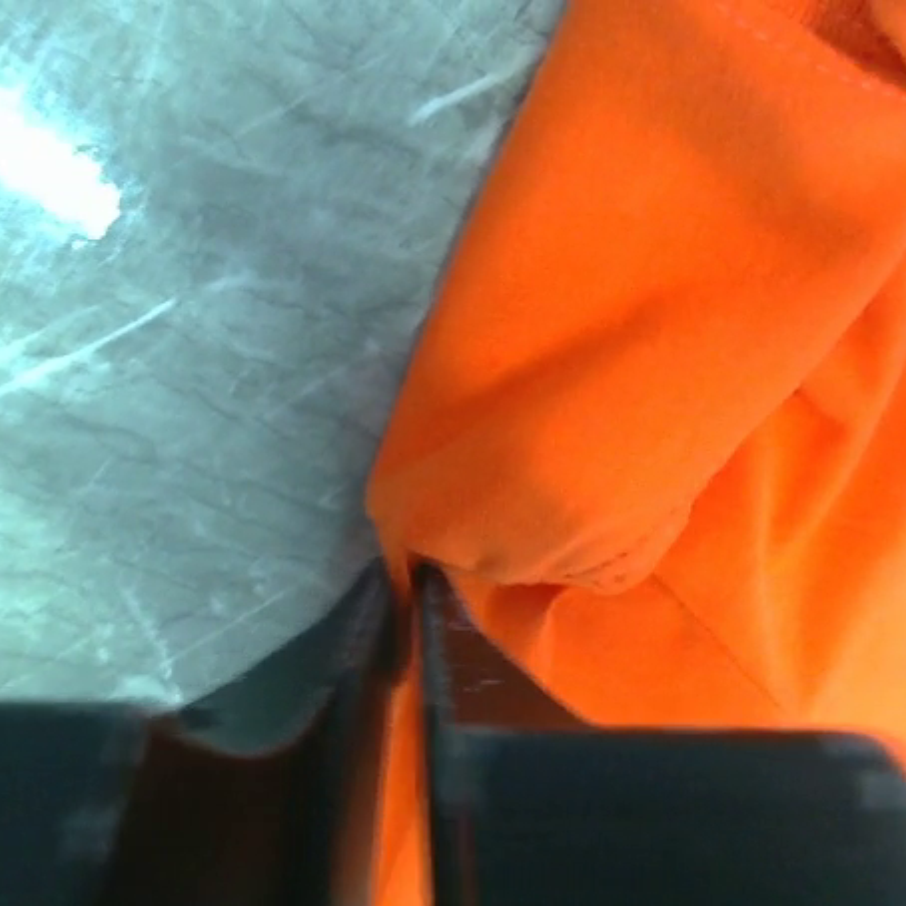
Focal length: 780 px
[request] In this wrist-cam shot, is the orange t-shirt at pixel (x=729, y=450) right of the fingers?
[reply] yes
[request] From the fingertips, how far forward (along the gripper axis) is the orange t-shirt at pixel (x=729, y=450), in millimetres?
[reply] I'd say 20 millimetres.
